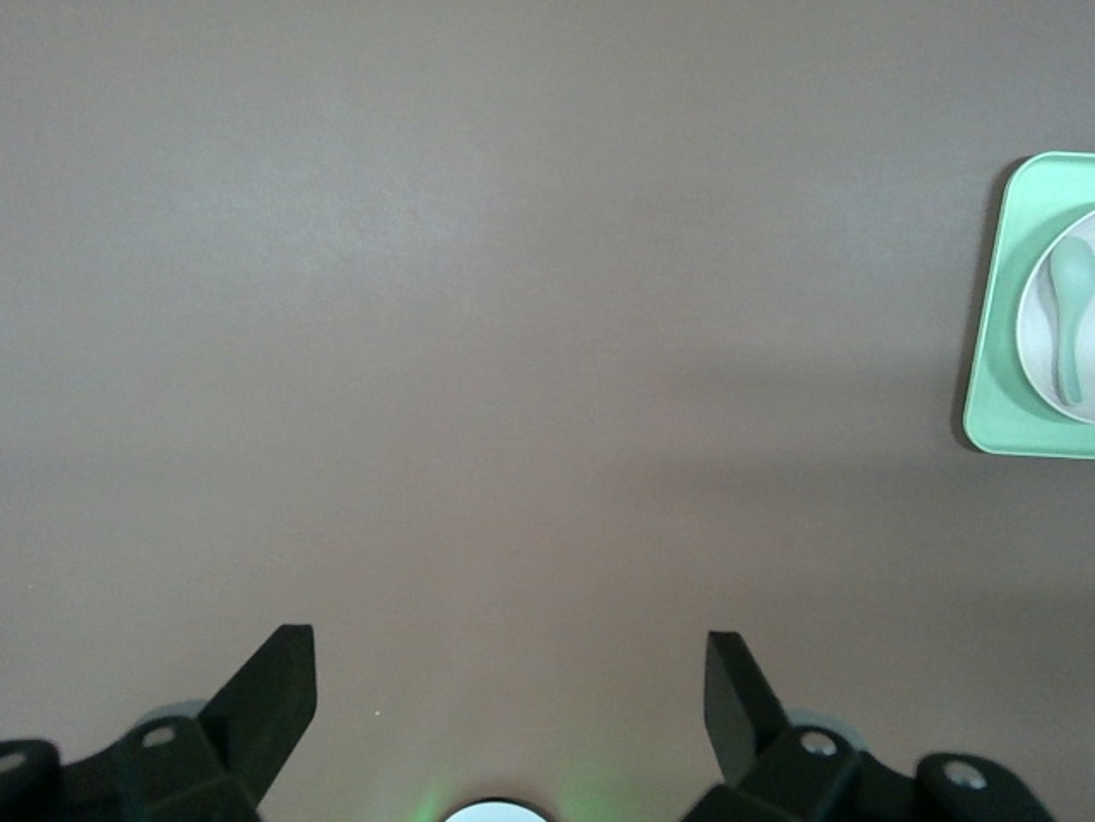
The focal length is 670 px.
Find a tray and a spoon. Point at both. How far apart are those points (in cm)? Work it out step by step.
Tray: at (1051, 189), depth ≈ 57.0 cm
Spoon: at (1070, 257), depth ≈ 57.6 cm
Difference in the image plane ≈ 6.2 cm
Depth difference = 57.6 − 57.0 = 0.6 cm
Straight-line distance = √(difference in the image plane² + depth difference²) = √(6.2² + 0.6²) = 6.2 cm
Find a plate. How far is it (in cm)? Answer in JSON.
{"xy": [1035, 324], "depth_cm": 58.9}
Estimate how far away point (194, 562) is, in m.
0.65
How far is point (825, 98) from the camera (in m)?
0.56
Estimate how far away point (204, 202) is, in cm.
58.4
